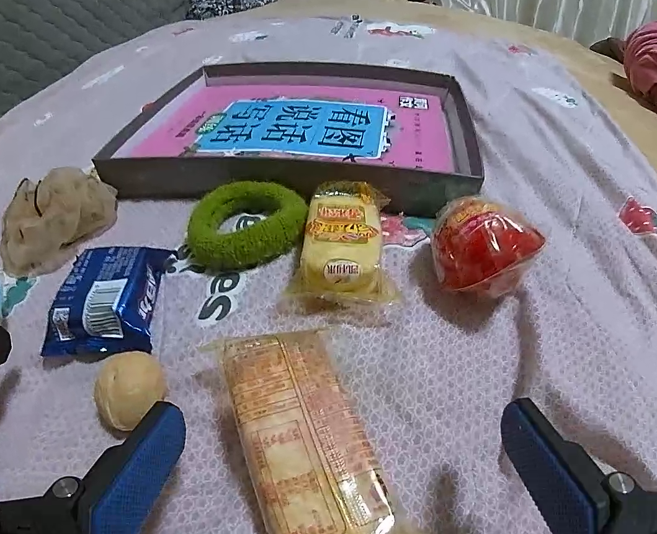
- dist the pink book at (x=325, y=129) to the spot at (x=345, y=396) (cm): 27
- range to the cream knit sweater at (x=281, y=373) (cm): No cream knit sweater visible
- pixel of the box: (x=164, y=179)
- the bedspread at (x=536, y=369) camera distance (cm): 15
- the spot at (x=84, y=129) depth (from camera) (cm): 36
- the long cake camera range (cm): 11
